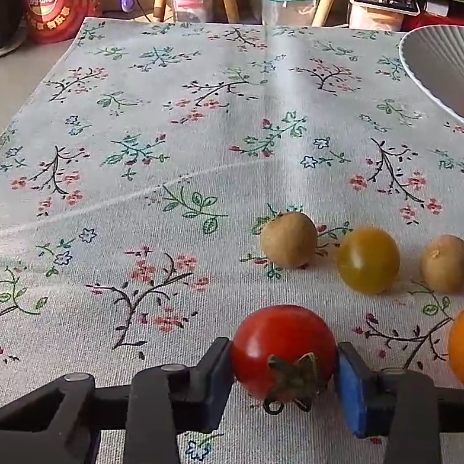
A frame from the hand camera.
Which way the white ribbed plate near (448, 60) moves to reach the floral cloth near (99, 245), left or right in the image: left.
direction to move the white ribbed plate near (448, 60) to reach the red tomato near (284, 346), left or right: left
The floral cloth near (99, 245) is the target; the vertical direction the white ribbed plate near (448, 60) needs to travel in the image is down.
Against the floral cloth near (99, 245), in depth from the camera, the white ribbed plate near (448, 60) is farther.
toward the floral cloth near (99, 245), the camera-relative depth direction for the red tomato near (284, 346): farther
